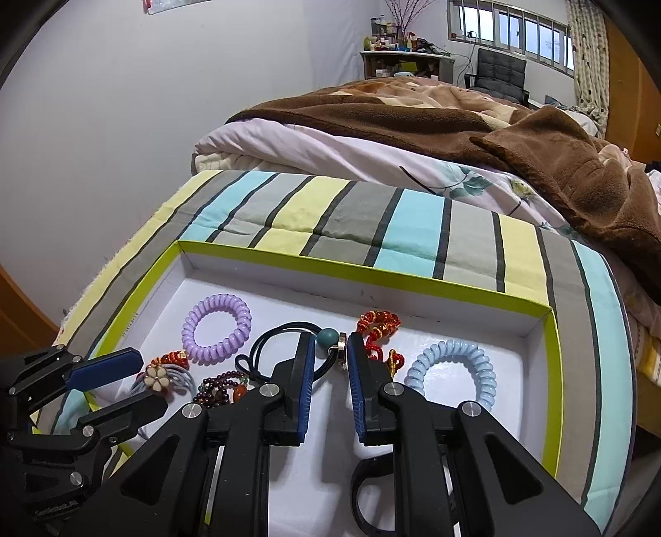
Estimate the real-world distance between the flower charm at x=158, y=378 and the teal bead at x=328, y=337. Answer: About 10.4 cm apart.
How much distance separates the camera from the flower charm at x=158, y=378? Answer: Estimated at 11.5 cm.
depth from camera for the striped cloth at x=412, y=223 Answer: 20.4 cm or so.
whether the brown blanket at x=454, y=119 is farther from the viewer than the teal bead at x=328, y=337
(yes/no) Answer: yes
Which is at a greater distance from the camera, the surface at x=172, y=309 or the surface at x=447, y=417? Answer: It would be the surface at x=172, y=309.
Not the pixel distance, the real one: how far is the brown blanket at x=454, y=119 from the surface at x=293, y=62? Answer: Best guess: 134.6 cm.
